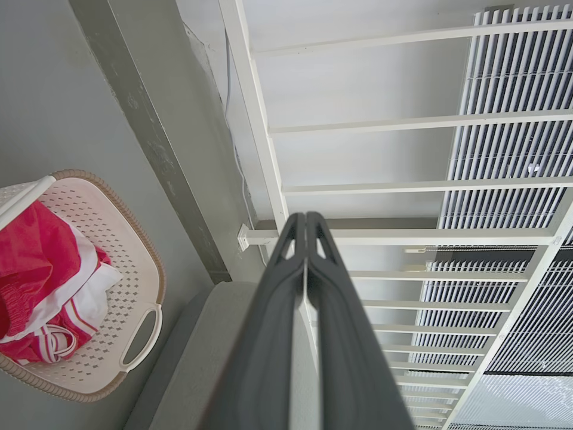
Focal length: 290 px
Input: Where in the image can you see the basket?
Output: (109, 239)
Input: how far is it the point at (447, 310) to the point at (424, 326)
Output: 0.144 meters.
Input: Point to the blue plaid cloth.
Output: This image doesn't seem to have a blue plaid cloth in it.
